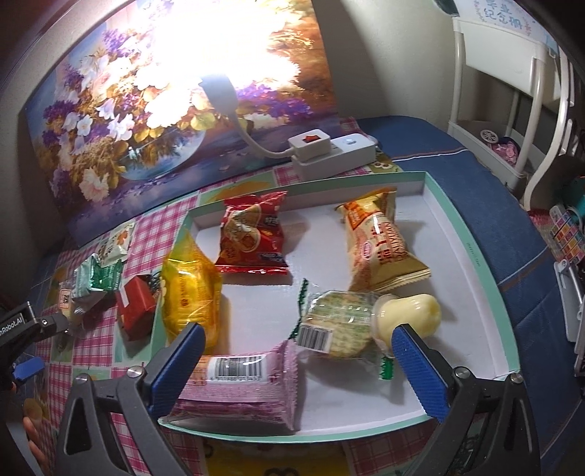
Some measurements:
is the spot at pixel (172, 236) nearer to camera compared to the tray near (468, 245)
Answer in JSON.
=> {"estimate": false}
How far into the scene is the spot at pixel (304, 344), counting from the camera, in cm? Answer in JSON.
=> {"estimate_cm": 15.0}
What's the range from the camera to the spot at pixel (386, 412), in cm? Answer in JSON.
=> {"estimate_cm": 12.7}
Is the spot at pixel (353, 183) more remote from the camera than the spot at pixel (381, 160)? Answer in JSON.
=> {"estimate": false}
Which of the spot at pixel (183, 81) or the spot at pixel (422, 288) is the shorter distance from the camera? Answer in JSON.
=> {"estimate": "spot at pixel (422, 288)"}
